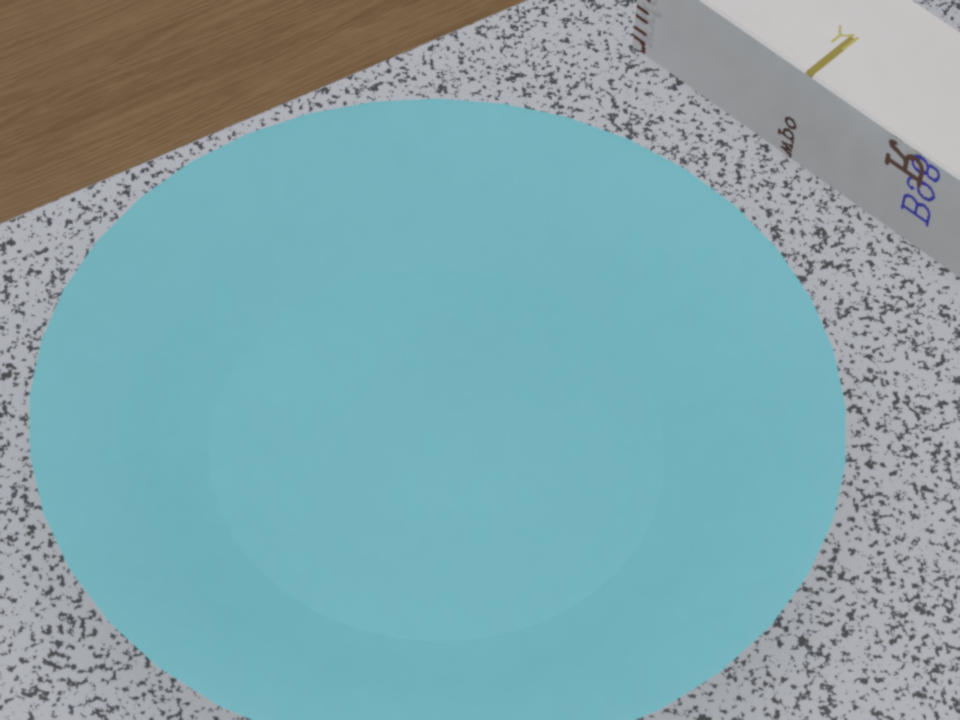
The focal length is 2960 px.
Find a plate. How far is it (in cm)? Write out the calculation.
Location: (437, 421)
Edges: (29, 409), (845, 409)
Span in pixels = 845 − 29 = 816 px
Physical span ≈ 20.2 cm
Depth = focal length × physical span / span in pixels = 2960 × 20.2 / 816 = 73.3 cm
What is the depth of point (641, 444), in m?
0.752
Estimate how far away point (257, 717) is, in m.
0.678
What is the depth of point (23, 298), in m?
0.779
